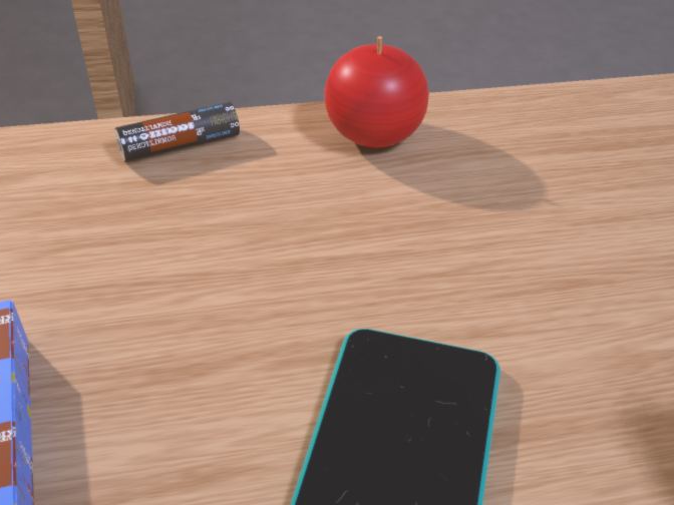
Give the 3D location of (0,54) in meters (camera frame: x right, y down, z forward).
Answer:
(-0.949, -0.559, 2.327)

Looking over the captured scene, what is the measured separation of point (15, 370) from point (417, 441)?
0.558 feet

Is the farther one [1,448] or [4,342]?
[4,342]

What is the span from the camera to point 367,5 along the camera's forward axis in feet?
8.486

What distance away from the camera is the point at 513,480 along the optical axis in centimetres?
33.5

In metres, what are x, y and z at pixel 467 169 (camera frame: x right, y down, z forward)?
(0.079, -0.050, 0.485)

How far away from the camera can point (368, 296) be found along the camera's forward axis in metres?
0.409

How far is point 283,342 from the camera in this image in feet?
1.269

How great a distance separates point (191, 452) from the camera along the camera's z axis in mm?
343

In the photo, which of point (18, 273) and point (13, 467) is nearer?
point (13, 467)

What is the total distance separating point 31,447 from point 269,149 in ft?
0.743

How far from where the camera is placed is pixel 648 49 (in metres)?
2.424

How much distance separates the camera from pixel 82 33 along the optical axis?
1.686 meters

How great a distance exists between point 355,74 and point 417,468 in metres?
0.232

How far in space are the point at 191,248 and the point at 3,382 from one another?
12.6 centimetres

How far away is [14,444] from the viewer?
0.314m

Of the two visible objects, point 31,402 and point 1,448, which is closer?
point 1,448
